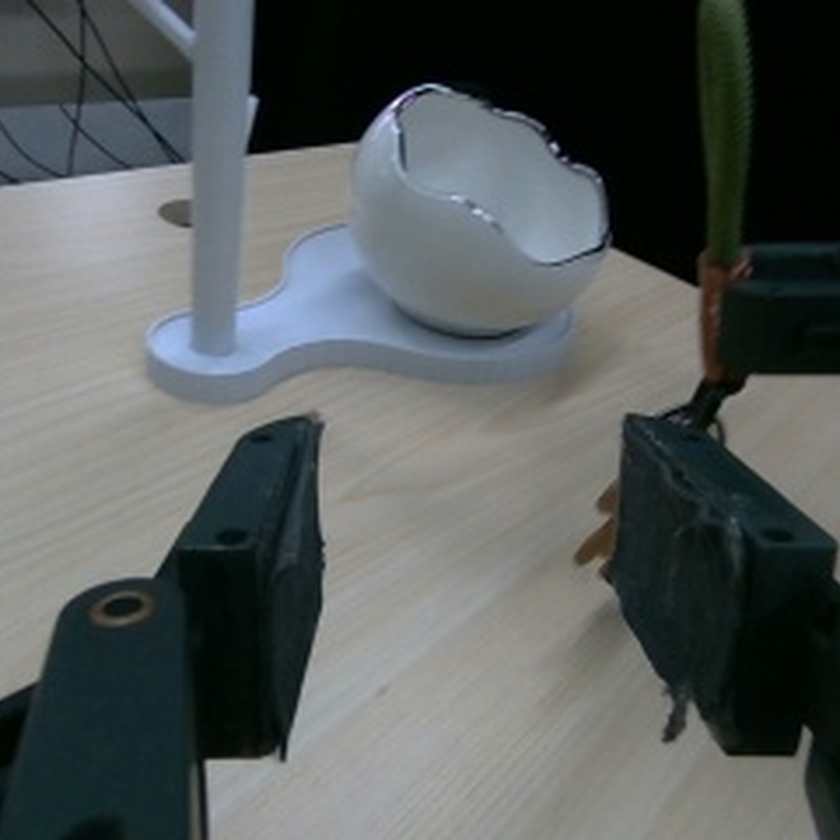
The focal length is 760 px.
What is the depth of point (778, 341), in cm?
19.4
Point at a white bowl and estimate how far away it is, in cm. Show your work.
Position in the image: (477, 218)
Opposite edges: (371, 123), (568, 306)
Apparent size = √((568 - 371)² + (306 - 123)²) = 269 px
Physical size ≈ 12.8 cm
Distance from the camera = focal length × physical size / apparent size = 760 × 12.8 / 269 = 36.2 cm
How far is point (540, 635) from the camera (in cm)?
26.2
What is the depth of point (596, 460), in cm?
35.3
